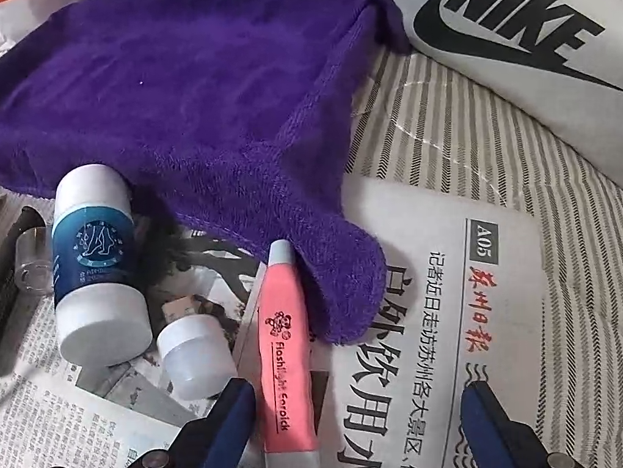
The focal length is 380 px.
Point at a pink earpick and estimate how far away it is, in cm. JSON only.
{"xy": [286, 361], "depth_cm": 11.5}
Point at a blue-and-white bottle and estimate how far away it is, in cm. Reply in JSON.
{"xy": [97, 271], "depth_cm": 10.1}
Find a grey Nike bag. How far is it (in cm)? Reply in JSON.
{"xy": [595, 25], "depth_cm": 13.8}
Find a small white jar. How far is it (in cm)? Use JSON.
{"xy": [194, 346], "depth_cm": 11.0}
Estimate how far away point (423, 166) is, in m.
0.182
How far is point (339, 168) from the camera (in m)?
0.155
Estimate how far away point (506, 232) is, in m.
0.155
